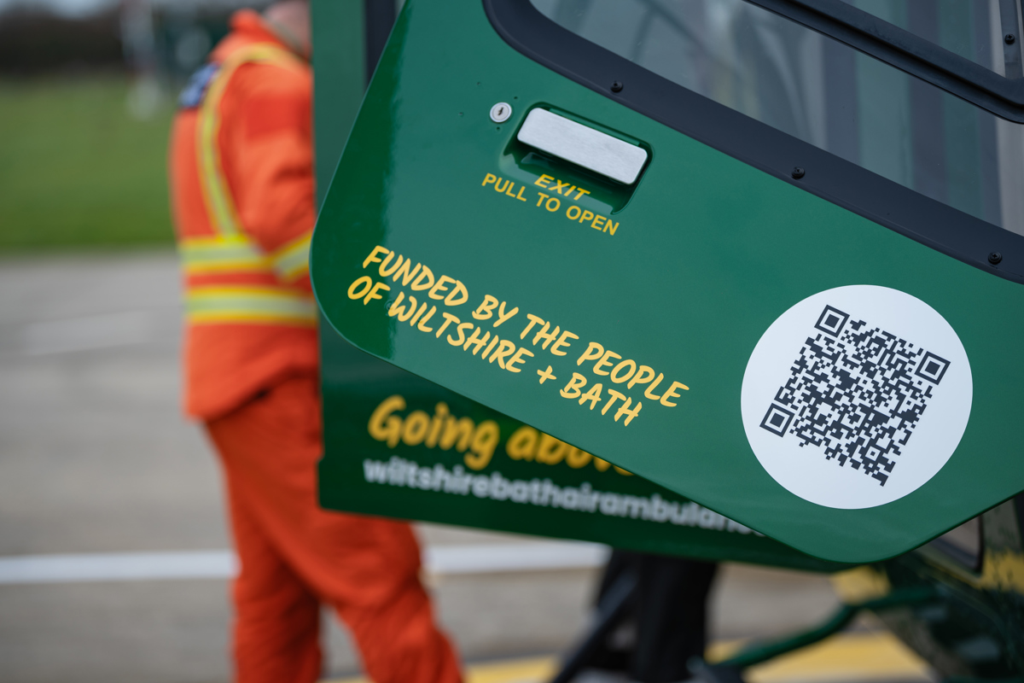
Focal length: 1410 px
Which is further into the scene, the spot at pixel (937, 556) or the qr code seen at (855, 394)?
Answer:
spot at pixel (937, 556)
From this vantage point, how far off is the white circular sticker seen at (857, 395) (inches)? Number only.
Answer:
45.2
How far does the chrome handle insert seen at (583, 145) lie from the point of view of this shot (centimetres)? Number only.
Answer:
117.0
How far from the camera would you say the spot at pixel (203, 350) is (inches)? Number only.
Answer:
66.7
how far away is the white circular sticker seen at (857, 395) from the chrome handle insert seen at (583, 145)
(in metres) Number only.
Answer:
0.305
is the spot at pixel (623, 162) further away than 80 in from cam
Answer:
No.
